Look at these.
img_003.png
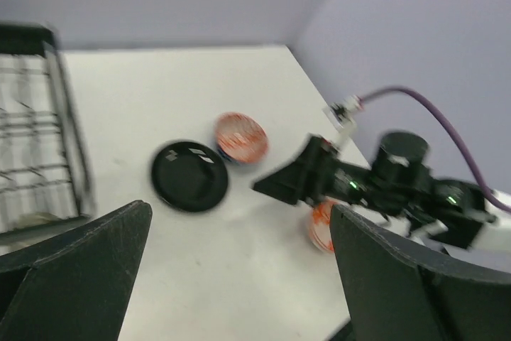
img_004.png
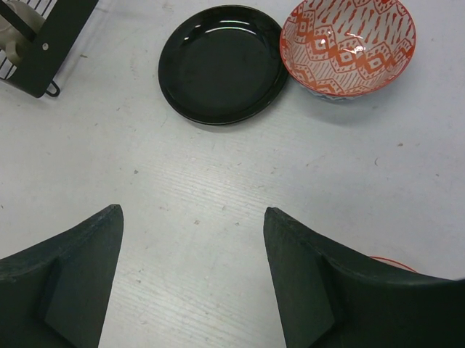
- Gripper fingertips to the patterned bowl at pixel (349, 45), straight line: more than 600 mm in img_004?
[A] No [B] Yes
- [A]
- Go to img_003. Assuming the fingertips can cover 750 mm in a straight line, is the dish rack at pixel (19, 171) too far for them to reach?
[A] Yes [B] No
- [B]
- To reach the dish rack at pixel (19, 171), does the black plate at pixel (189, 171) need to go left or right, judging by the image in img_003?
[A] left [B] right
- [A]
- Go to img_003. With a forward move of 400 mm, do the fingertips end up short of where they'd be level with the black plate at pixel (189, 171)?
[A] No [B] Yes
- [A]
